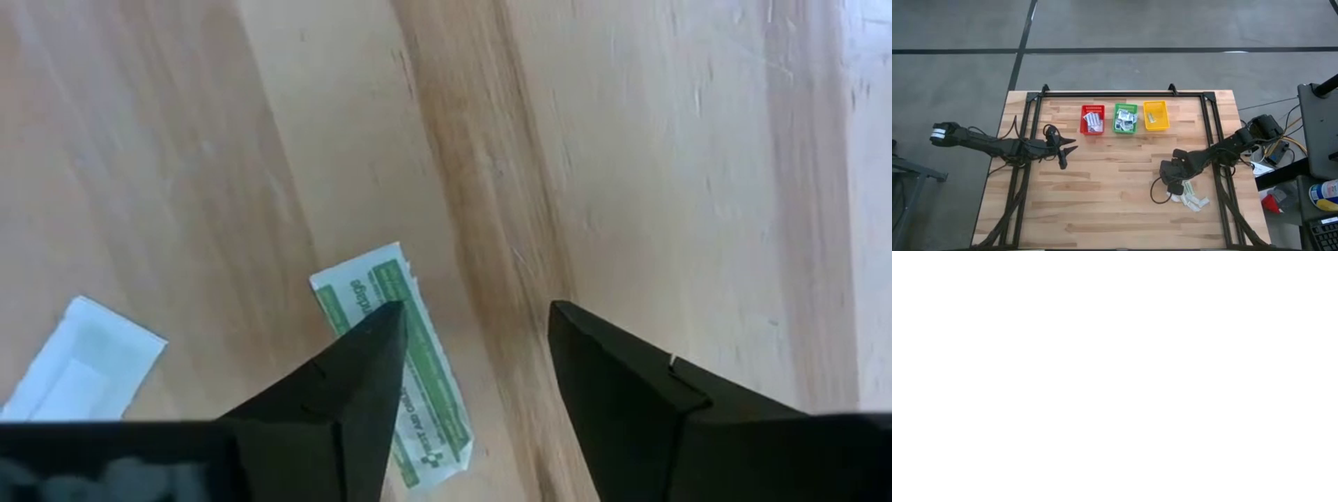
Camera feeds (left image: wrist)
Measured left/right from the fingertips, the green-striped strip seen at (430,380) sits 1.4 centimetres left.
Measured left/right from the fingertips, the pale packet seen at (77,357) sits 9.3 centimetres left.
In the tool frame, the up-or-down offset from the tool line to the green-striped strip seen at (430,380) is 1.3 centimetres down.
